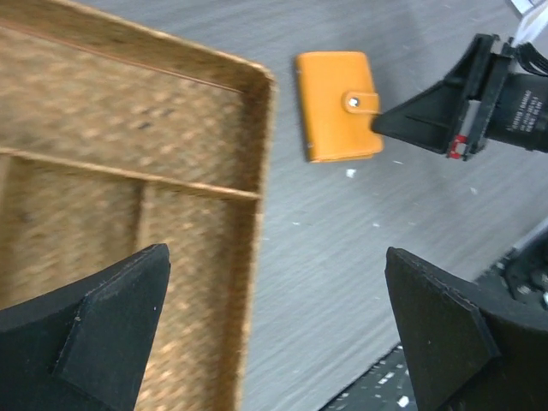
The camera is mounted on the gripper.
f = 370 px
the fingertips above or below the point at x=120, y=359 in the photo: above
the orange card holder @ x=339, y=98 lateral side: right
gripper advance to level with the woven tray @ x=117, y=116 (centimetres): 16.7
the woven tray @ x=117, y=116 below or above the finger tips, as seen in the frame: above
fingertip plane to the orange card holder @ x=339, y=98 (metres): 0.236
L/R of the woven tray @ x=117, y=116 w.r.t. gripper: left
